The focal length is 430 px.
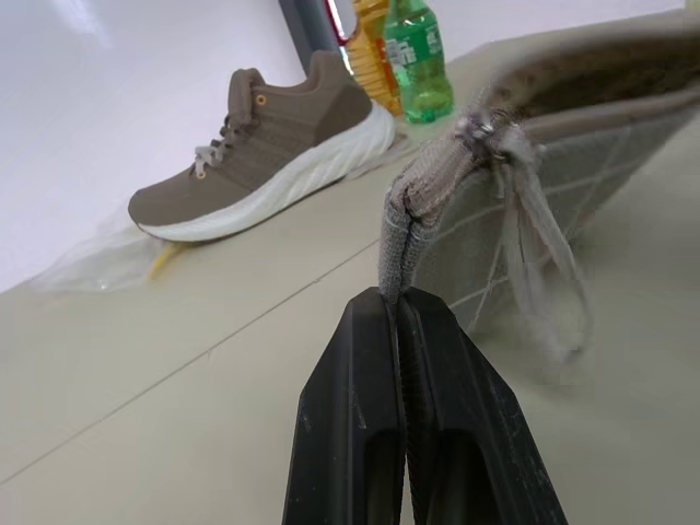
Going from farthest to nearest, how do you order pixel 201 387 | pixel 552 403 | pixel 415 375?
1. pixel 201 387
2. pixel 552 403
3. pixel 415 375

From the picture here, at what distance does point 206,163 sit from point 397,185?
34.8 cm

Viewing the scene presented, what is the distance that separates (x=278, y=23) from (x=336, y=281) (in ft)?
2.524

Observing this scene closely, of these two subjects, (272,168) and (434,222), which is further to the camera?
(272,168)

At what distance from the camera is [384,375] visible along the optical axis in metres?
0.067

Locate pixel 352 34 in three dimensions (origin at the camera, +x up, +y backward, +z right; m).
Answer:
(0.284, -0.528, 0.005)

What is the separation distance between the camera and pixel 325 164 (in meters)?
0.398

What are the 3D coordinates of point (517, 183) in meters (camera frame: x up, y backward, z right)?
(0.017, -0.091, 0.036)

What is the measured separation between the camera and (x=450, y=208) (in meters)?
0.089

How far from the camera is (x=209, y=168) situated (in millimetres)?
385

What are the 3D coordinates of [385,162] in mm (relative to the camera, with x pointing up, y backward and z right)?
(98, -414, 35)

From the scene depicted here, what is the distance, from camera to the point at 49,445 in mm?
227

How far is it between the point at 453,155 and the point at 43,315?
0.444 metres

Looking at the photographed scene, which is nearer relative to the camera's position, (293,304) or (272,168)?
(293,304)

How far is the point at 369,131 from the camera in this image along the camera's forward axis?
0.404 metres

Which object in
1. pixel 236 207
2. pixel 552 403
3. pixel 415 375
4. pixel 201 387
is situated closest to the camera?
pixel 415 375

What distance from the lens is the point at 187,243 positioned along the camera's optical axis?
405 mm

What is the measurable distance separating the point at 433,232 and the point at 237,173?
0.331 metres

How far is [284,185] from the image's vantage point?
392 millimetres

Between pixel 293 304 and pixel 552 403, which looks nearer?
pixel 552 403

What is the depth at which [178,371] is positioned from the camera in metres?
0.246

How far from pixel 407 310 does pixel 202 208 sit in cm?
34.0

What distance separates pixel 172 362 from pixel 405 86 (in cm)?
37.0
